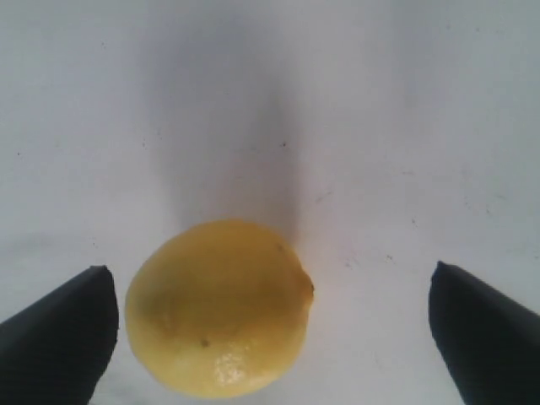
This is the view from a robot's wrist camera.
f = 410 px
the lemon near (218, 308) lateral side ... left
